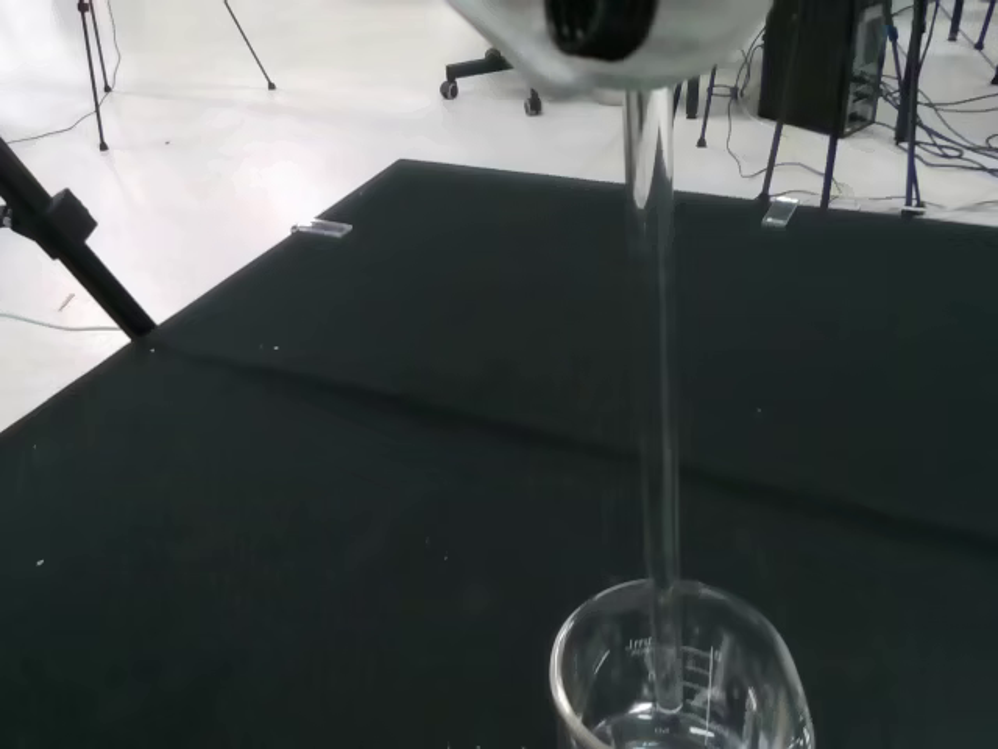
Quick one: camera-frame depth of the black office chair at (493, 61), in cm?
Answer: 324.4
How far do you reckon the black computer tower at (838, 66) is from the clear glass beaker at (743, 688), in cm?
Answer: 257.4
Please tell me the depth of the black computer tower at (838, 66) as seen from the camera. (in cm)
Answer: 255.5
